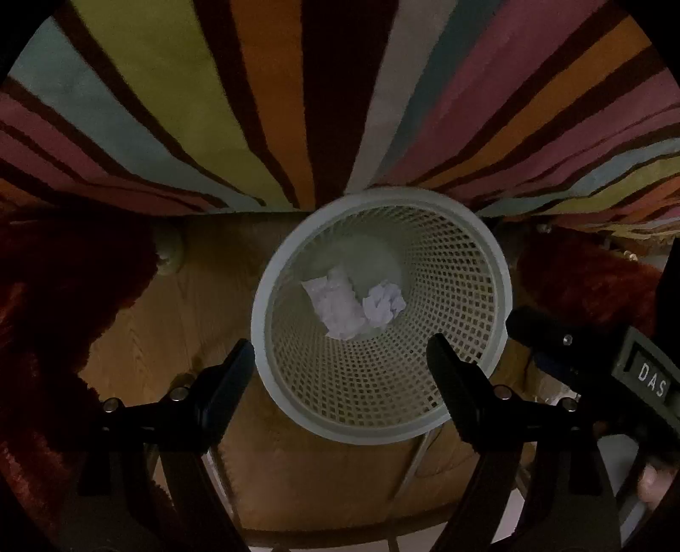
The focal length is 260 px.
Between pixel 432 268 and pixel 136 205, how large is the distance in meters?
0.342

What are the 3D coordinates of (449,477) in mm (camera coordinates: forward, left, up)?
(548, -320, -589)

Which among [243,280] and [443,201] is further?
[243,280]

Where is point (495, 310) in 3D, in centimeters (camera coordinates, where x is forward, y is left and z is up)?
(23.8, -16.3, -3.6)

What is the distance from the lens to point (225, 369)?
0.086 m

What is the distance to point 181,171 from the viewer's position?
0.378 feet

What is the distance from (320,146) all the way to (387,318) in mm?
317

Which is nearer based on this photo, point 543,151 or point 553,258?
point 543,151

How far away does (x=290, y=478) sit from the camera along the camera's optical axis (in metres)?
0.487

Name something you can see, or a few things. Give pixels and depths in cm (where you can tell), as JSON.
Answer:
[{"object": "centre-frame basket", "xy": [489, 254], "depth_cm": 22.1}, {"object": "mesh wastebasket", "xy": [468, 271]}]

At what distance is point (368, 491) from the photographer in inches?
20.68

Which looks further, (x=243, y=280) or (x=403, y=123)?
(x=243, y=280)

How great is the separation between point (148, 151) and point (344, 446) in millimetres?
599

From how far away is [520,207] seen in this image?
0.655ft

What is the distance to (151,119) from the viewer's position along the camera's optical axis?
0.064m

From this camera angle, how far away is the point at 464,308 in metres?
0.293

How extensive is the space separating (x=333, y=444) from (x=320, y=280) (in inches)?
14.62

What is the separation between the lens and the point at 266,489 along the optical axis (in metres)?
0.485
